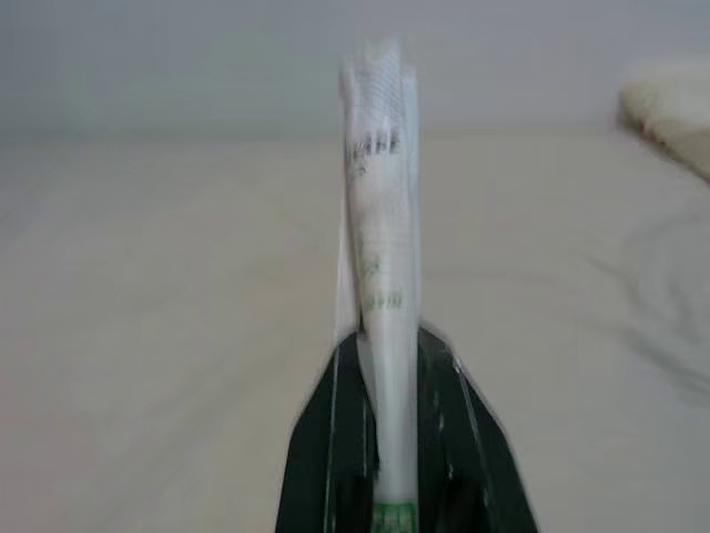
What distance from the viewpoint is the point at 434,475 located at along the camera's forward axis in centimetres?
6.8

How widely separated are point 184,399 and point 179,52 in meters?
0.71

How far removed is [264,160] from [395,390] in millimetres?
808

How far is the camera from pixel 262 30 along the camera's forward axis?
2.585 feet

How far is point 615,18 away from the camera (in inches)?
31.48

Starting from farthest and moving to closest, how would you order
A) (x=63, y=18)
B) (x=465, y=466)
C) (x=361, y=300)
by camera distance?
(x=63, y=18) > (x=361, y=300) > (x=465, y=466)

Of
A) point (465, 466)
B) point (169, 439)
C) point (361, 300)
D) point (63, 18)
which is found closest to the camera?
point (465, 466)

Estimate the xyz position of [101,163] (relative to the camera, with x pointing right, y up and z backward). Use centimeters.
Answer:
(-48.7, 19.2, -85.1)

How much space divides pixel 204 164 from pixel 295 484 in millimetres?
852

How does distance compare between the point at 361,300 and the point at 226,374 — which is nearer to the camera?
the point at 361,300

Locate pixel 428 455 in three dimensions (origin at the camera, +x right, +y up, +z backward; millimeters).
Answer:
(11, -30, -70)

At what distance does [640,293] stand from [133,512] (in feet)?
1.40

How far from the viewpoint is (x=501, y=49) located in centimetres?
81.8

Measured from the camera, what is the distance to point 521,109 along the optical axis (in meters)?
0.85

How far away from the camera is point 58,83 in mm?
843

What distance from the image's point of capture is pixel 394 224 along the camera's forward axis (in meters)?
0.10

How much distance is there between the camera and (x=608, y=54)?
32.00 inches

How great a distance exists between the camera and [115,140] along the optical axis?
879 millimetres

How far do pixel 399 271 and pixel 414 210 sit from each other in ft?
0.06

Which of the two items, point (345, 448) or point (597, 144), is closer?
point (345, 448)

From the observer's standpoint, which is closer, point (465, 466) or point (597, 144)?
point (465, 466)

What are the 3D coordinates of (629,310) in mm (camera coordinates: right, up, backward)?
(235, -39, -386)

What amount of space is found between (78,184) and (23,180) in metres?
0.12
